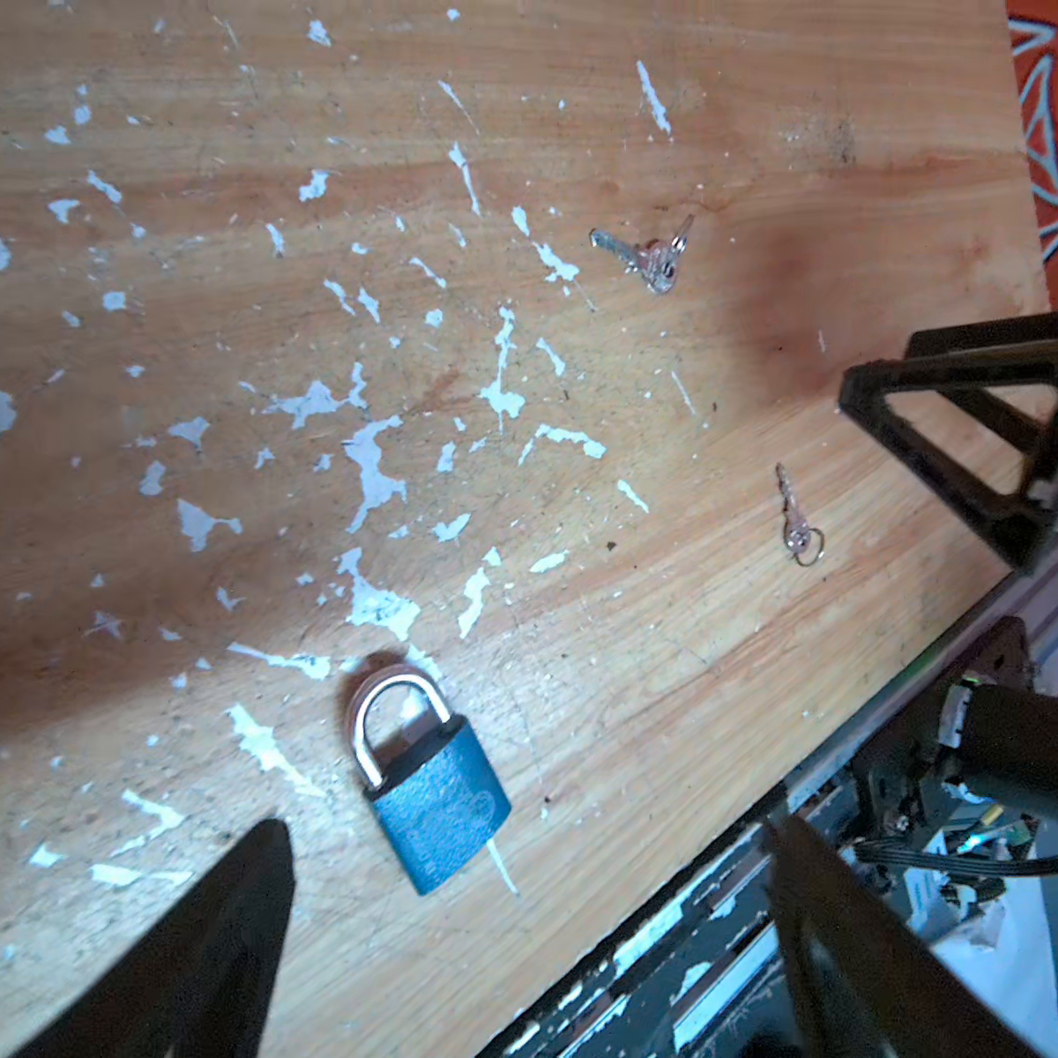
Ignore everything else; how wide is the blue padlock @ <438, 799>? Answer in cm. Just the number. 3.6
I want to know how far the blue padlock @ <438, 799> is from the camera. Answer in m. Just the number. 0.183
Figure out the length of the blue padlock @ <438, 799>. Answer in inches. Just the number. 2.5
